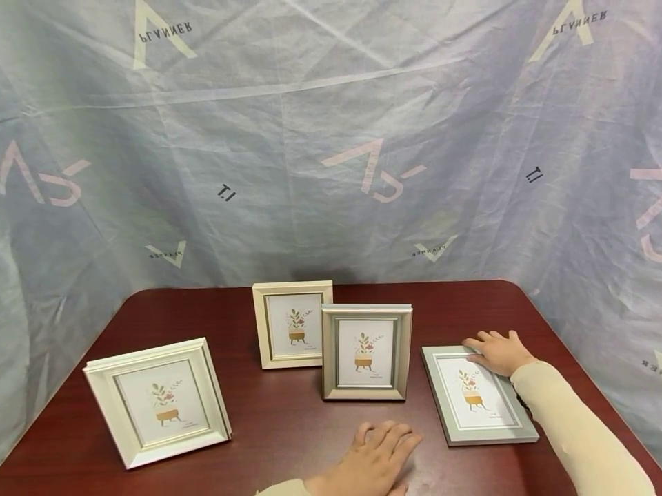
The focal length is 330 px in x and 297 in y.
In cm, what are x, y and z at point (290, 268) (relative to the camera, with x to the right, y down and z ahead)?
(-9.6, 5.5, 79.4)

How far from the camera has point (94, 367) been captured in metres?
0.450

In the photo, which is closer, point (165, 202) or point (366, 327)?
point (366, 327)

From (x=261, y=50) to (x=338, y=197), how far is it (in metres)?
0.288

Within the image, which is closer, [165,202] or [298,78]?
[298,78]

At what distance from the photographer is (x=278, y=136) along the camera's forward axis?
21.72 inches

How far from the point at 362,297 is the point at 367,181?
1.190ft

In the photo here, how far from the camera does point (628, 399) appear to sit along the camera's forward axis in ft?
1.796

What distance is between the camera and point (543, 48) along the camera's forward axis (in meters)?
0.508

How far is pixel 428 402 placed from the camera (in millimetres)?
575

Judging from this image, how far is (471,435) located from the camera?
0.510 m

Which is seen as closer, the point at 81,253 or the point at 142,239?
the point at 81,253

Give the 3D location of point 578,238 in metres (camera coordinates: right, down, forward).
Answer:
(0.502, -0.020, 0.637)

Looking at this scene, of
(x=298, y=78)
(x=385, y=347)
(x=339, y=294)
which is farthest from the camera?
(x=339, y=294)

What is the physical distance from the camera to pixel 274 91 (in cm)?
50.9

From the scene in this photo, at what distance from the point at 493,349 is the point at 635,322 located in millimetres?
227

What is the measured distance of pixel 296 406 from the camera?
23.19 inches

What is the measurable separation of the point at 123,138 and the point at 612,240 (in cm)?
86.7

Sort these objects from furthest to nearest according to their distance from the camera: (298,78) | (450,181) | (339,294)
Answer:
(339,294) → (450,181) → (298,78)

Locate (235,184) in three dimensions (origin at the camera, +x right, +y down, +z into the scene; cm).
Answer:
(-18.0, -13.5, 63.2)

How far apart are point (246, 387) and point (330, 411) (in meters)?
0.169

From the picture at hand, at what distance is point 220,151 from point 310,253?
0.992ft

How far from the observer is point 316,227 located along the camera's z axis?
2.279 ft
